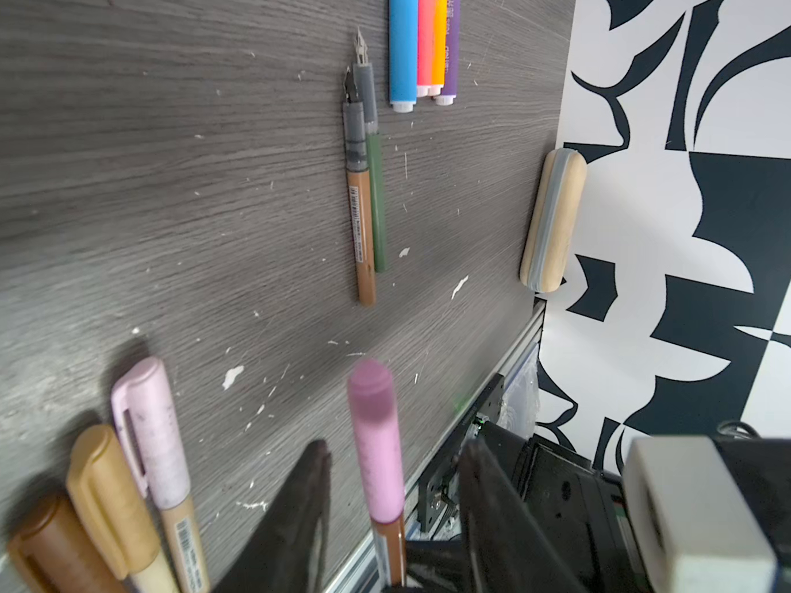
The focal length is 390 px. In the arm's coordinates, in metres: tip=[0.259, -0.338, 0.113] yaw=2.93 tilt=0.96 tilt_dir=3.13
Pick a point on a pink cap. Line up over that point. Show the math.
Pink cap: pixel (372, 397)
Where the gripper would land: (174, 337)
Error right in the picture ~ 0.006 m
Error up in the picture ~ 0.011 m (measured in the arm's xy plane; from this camera angle, the point appears below the landing spot)
Picture right, in the arm's axes = (cos(yaw), sin(yaw)) = (cos(2.93), sin(2.93)) = (-0.978, 0.210)
Picture up, in the arm's axes = (-sin(yaw), cos(yaw)) = (-0.210, -0.978)
Move = error right * picture right + error up * picture up = 0.006 * (-0.978, 0.210) + 0.011 * (-0.210, -0.978) = (-0.008, -0.009) m
New position = tip + move = (0.259, -0.338) + (-0.008, -0.009) = (0.251, -0.347) m
Distance to move = sqrt((-0.008)**2 + (-0.009)**2) = 0.012 m
Lined up already (within 0.02 m)? 0.012 < 0.02, so yes
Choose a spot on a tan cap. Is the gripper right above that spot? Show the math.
Tan cap: pixel (111, 509)
Where the gripper would land: (174, 337)
Error right in the picture ~ -0.033 m
Error up in the picture ~ -0.042 m
Picture right, in the arm's axes = (cos(yaw), sin(yaw)) = (cos(2.93), sin(2.93)) = (-0.978, 0.210)
Picture up, in the arm's axes = (-sin(yaw), cos(yaw)) = (-0.210, -0.978)
Move = error right * picture right + error up * picture up = -0.033 * (-0.978, 0.210) + (-0.042) * (-0.210, -0.978) = (0.041, 0.034) m
New position = tip + move = (0.259, -0.338) + (0.041, 0.034) = (0.300, -0.304) m
Distance to move = sqrt(0.041**2 + 0.034**2) = 0.053 m
Lined up (within 0.02 m)? 0.053 >= 0.02, so no
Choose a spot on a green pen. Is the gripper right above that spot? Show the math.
Green pen: pixel (361, 71)
Where the gripper would land: (174, 337)
Error right in the picture ~ 0.103 m
Error up in the picture ~ 0.096 m
Picture right, in the arm's axes = (cos(yaw), sin(yaw)) = (cos(2.93), sin(2.93)) = (-0.978, 0.210)
Picture up, in the arm's axes = (-sin(yaw), cos(yaw)) = (-0.210, -0.978)
Move = error right * picture right + error up * picture up = 0.103 * (-0.978, 0.210) + 0.096 * (-0.210, -0.978) = (-0.121, -0.072) m
New position = tip + move = (0.259, -0.338) + (-0.121, -0.072) = (0.138, -0.410) m
Distance to move = sqrt((-0.121)**2 + (-0.072)**2) = 0.141 m
Lined up (within 0.02 m)? 0.141 >= 0.02, so no
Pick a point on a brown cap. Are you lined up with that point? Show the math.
Brown cap: pixel (58, 562)
Where the gripper would land: (174, 337)
Error right in the picture ~ -0.048 m
Error up in the picture ~ -0.049 m
Picture right, in the arm's axes = (cos(yaw), sin(yaw)) = (cos(2.93), sin(2.93)) = (-0.978, 0.210)
Picture up, in the arm's axes = (-sin(yaw), cos(yaw)) = (-0.210, -0.978)
Move = error right * picture right + error up * picture up = -0.048 * (-0.978, 0.210) + (-0.049) * (-0.210, -0.978) = (0.057, 0.038) m
New position = tip + move = (0.259, -0.338) + (0.057, 0.038) = (0.316, -0.300) m
Distance to move = sqrt(0.057**2 + 0.038**2) = 0.069 m
Lined up (within 0.02 m)? 0.069 >= 0.02, so no
